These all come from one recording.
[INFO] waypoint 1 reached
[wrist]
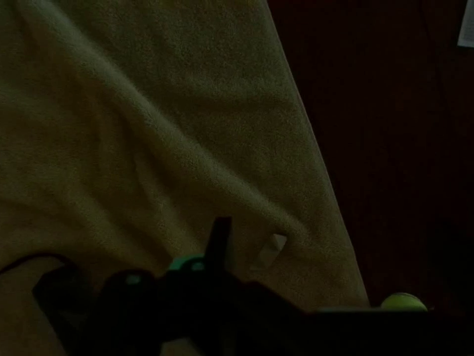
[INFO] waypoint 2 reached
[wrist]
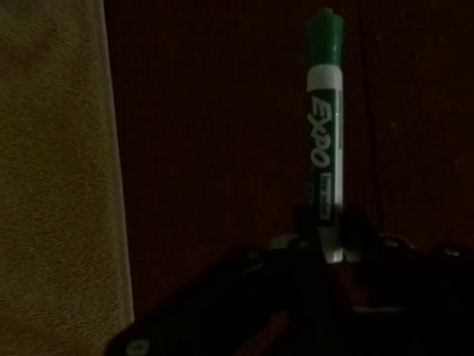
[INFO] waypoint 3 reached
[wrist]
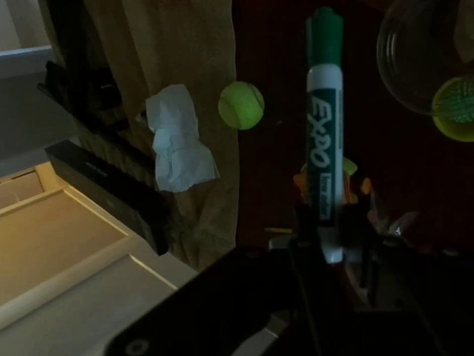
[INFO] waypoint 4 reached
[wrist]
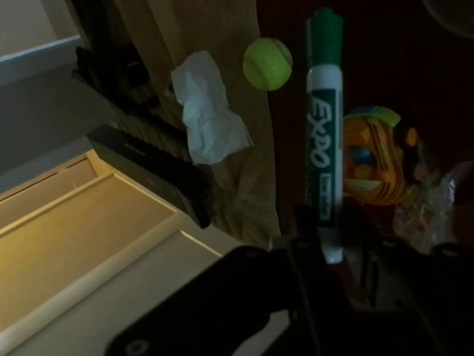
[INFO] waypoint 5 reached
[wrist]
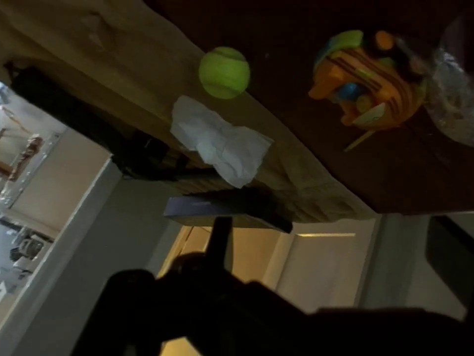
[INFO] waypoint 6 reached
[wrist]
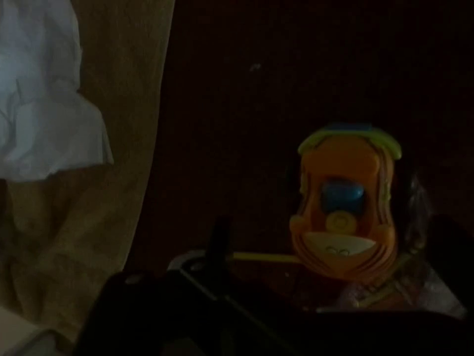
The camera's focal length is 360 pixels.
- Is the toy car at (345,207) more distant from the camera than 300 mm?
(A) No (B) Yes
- (A) No
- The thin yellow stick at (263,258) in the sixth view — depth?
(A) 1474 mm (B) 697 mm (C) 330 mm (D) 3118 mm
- (C) 330 mm
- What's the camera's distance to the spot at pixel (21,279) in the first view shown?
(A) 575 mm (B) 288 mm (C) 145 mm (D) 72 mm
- (A) 575 mm
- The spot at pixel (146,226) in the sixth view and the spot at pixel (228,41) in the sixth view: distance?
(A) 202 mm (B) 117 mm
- (A) 202 mm
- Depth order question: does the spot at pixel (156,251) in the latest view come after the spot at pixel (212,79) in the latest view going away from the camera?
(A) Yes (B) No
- (A) Yes
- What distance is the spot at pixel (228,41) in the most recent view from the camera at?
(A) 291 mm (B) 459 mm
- (A) 291 mm
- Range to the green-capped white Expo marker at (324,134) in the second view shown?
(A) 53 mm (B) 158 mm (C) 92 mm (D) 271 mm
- (B) 158 mm
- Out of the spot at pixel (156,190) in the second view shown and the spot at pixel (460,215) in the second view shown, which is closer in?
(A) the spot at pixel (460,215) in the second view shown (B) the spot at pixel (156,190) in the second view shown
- (A) the spot at pixel (460,215) in the second view shown
